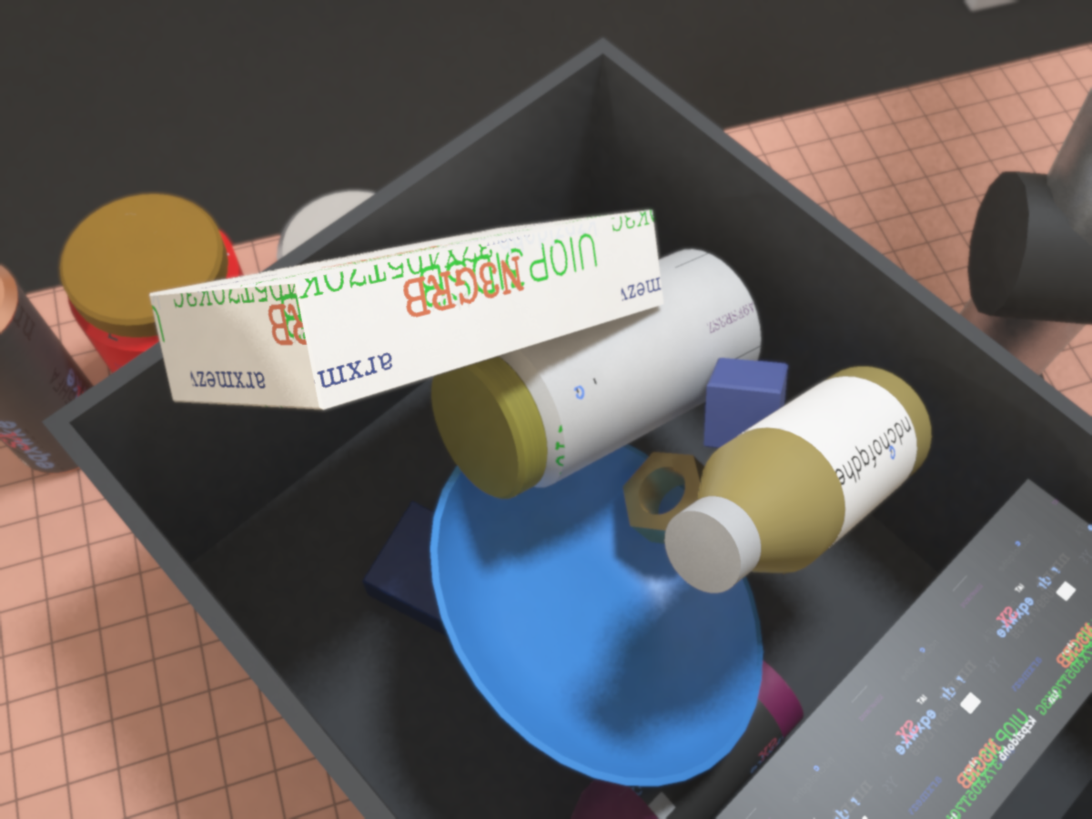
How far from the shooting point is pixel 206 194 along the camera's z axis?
144.8 cm

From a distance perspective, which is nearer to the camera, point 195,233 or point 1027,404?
point 1027,404

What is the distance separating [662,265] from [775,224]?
5.5cm

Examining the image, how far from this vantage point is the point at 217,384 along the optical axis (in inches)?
13.94

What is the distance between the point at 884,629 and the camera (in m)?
0.542

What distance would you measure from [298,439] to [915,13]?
4.793 feet

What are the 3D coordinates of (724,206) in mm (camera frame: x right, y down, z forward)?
(84, -96, 496)

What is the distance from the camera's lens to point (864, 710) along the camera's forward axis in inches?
14.47

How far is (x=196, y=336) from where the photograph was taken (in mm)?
356

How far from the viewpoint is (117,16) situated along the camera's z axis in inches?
62.79

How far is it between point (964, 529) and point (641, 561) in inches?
6.24

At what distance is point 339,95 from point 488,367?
124.1 centimetres

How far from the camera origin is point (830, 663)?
53.3 centimetres

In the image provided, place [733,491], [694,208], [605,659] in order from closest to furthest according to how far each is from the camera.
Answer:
[733,491] → [605,659] → [694,208]

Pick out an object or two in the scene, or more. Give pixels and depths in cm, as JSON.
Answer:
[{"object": "bowl", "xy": [593, 627], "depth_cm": 48.6}, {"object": "block", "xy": [742, 397], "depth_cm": 43.3}]

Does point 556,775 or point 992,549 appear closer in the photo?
point 992,549

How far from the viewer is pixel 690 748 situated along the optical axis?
447mm

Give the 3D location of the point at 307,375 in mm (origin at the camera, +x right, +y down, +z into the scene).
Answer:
(-72, -10, 318)
